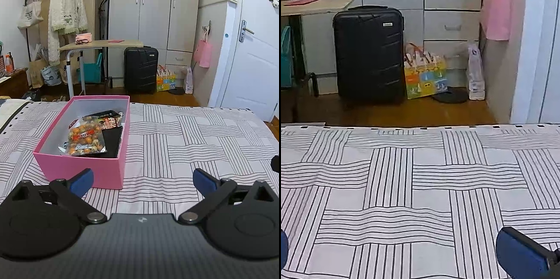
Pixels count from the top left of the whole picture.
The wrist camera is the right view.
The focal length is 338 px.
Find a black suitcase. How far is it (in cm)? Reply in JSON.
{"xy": [369, 53], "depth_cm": 171.8}
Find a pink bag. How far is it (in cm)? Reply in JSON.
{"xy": [496, 11], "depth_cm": 142.5}
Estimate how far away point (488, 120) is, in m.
1.756
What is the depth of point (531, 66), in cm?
136.7
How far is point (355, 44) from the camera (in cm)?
168.4
